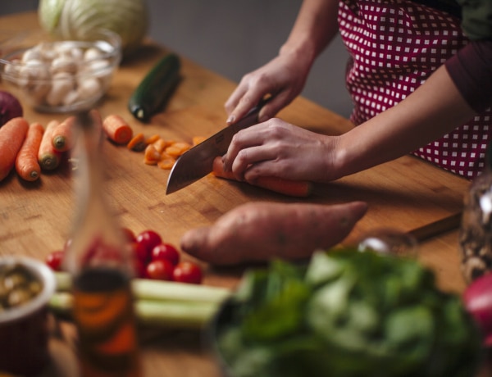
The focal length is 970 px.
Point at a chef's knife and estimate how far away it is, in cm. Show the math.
Location: (207, 153)
Edge pixels: (166, 189), (266, 100)
Size in pixels = √((266 - 166)² + (189 - 100)²) = 134 px
True size ≈ 17.0 cm
Distance from the camera = focal length · true size / size in pixels = 970 · 17.0 / 134 = 123.1 cm
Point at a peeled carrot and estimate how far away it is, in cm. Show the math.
Location: (269, 182)
Edge pixels: (212, 168), (311, 192)
Size in pixels = √((311 - 212)² + (192 - 168)²) = 102 px
True size ≈ 12.5 cm
Distance from the camera = focal length · true size / size in pixels = 970 · 12.5 / 102 = 118.9 cm
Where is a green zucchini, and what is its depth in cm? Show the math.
Location: (155, 88)
Edge pixels: (135, 117), (177, 56)
Size in pixels = √((177 - 135)² + (117 - 56)²) = 74 px
True size ≈ 11.5 cm
Distance from the camera = focal length · true size / size in pixels = 970 · 11.5 / 74 = 150.7 cm
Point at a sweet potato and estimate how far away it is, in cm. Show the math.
Location: (272, 231)
Edge pixels: (182, 246), (364, 213)
Size in pixels = √((364 - 182)² + (246 - 213)²) = 185 px
True size ≈ 20.1 cm
Distance from the camera = focal length · true size / size in pixels = 970 · 20.1 / 185 = 105.4 cm
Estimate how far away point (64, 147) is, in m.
1.302
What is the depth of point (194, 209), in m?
1.192
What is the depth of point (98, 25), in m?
1.664
